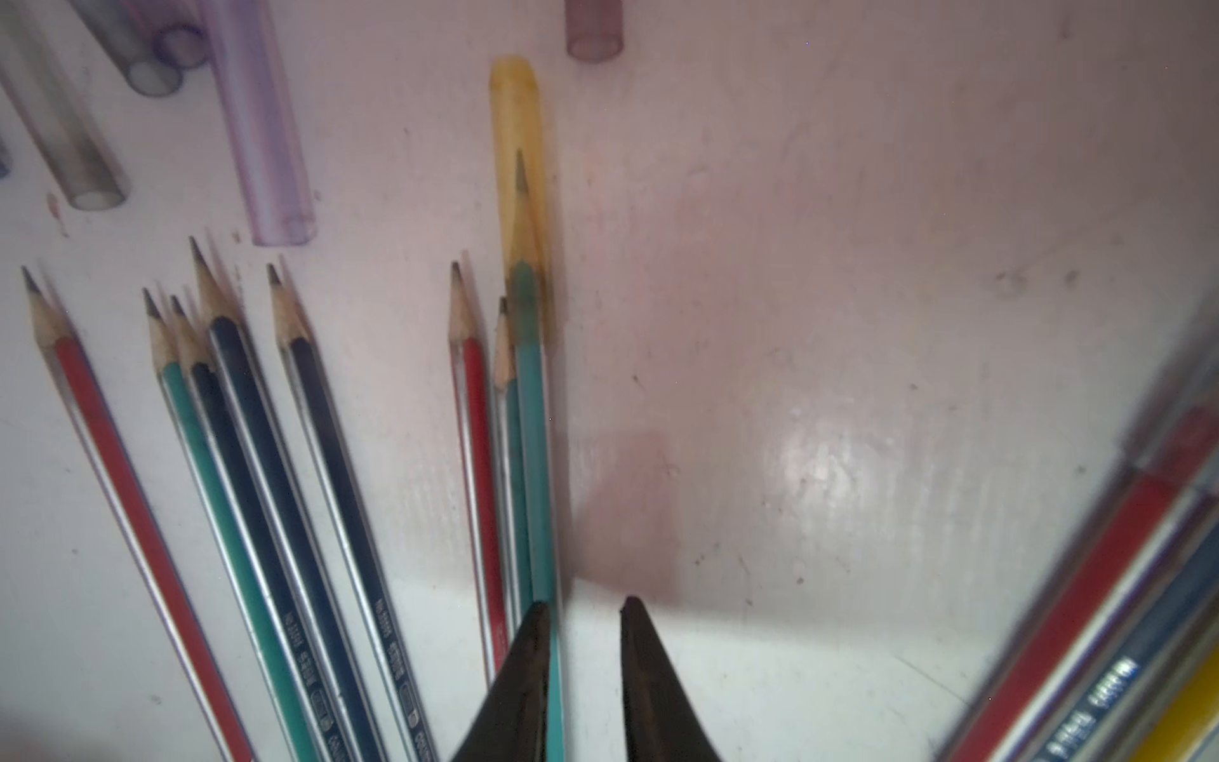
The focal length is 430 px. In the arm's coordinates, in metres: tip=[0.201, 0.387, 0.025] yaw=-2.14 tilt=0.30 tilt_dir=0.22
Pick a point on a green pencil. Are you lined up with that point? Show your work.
Green pencil: pixel (535, 462)
Going straight down, the gripper lands at: (604, 579)
Error right in the picture ~ -0.016 m
Error up in the picture ~ 0.030 m
Picture right, in the arm's axes = (cos(yaw), sin(yaw)) = (cos(-2.14), sin(-2.14)) = (-0.539, -0.842)
Picture up, in the arm's axes = (-sin(yaw), cos(yaw)) = (0.842, -0.539)
Move = error right * picture right + error up * picture up = -0.016 * (-0.539, -0.842) + 0.030 * (0.842, -0.539) = (0.034, -0.003) m
Target = tip + move = (0.201, 0.387) + (0.034, -0.003) = (0.235, 0.384) m
Distance to move = sqrt(0.034**2 + (-0.003)**2) = 0.034 m
Lined up (within 0.02 m)? 0.034 >= 0.02, so no
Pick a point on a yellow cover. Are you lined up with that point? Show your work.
Yellow cover: pixel (518, 119)
Going straight down, the gripper lands at: (604, 579)
Error right in the picture ~ -0.018 m
Error up in the picture ~ 0.098 m
Picture right, in the arm's axes = (cos(yaw), sin(yaw)) = (cos(-2.14), sin(-2.14)) = (-0.539, -0.842)
Picture up, in the arm's axes = (-sin(yaw), cos(yaw)) = (0.842, -0.539)
Move = error right * picture right + error up * picture up = -0.018 * (-0.539, -0.842) + 0.098 * (0.842, -0.539) = (0.092, -0.038) m
Target = tip + move = (0.201, 0.387) + (0.092, -0.038) = (0.293, 0.349) m
Distance to move = sqrt(0.092**2 + (-0.038)**2) = 0.100 m
Lined up (within 0.02 m)? 0.100 >= 0.02, so no
